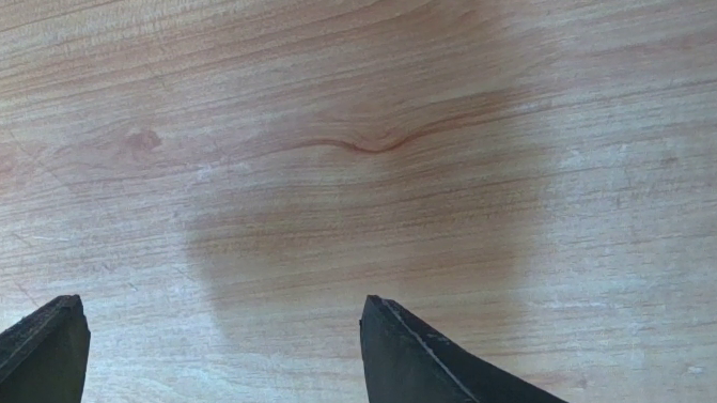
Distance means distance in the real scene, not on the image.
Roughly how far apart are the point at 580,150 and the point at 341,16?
6.1 centimetres

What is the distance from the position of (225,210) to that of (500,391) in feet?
0.32

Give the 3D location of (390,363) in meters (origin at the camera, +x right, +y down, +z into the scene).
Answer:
(0.005, 0.029, 0.123)

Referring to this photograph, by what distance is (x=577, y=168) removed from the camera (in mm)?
164

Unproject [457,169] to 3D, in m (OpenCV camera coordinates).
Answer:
(0.022, -0.007, 0.167)

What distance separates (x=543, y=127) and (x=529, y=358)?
54mm

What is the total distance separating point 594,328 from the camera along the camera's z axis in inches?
6.64

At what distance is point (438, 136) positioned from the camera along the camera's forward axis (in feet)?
0.55

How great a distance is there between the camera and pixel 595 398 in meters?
0.17

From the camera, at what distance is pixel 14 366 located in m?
0.09

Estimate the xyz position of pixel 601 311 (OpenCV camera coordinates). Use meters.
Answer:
(0.054, 0.025, 0.168)

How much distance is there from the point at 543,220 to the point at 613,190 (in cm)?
1.6

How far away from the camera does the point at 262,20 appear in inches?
6.60

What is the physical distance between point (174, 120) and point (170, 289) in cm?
4.5

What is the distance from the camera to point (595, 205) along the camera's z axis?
0.541 ft

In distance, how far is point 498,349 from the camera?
6.77 inches

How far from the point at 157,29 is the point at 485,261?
99 mm

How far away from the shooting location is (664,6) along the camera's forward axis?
0.518 feet
